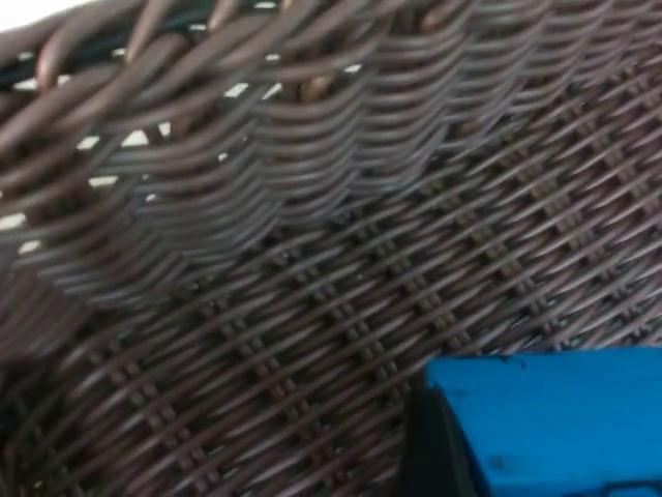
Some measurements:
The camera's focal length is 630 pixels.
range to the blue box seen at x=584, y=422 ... 0.103 meters.
